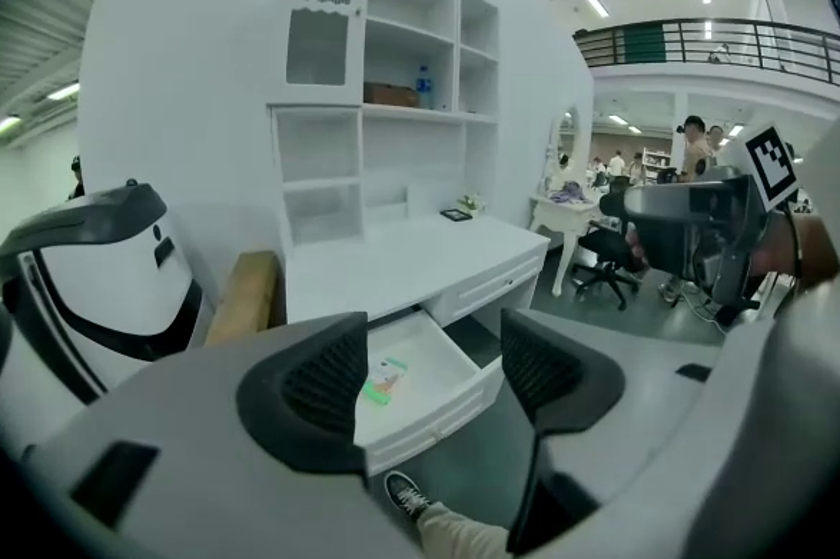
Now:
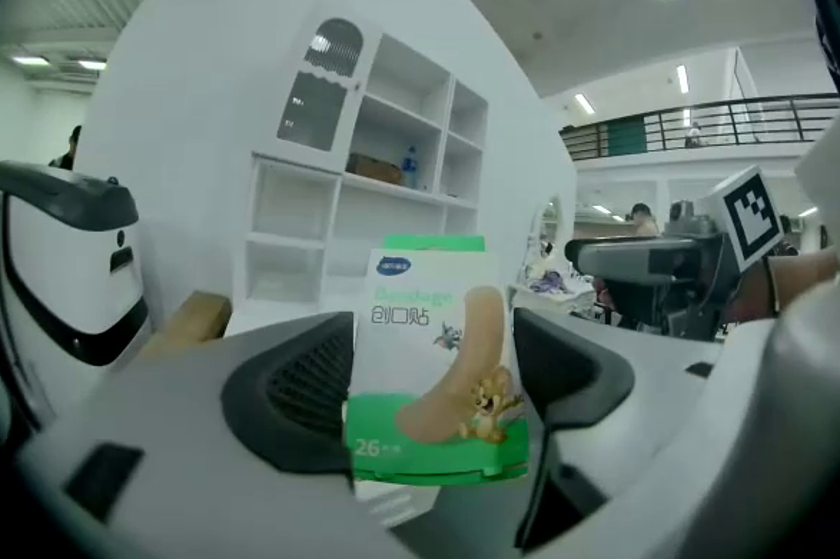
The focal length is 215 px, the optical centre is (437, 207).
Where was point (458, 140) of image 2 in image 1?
[471, 53]
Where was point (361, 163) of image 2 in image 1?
[377, 91]
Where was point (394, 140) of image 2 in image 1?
[404, 61]
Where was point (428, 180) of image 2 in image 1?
[446, 99]
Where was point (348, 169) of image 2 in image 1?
[366, 100]
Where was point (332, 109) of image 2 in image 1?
[337, 40]
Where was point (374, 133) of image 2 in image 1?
[382, 57]
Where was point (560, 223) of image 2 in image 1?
[577, 134]
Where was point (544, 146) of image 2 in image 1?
[559, 53]
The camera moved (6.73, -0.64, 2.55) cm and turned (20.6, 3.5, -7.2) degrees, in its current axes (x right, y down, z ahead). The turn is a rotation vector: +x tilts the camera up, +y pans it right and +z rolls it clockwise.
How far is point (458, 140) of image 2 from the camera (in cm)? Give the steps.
Same point in image 1: (471, 53)
Lens distortion: too large to triangulate
Estimated depth: about 113.1 cm
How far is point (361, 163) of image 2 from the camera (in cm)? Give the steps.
Same point in image 1: (377, 91)
Lens distortion: too large to triangulate
Estimated depth: about 86.7 cm
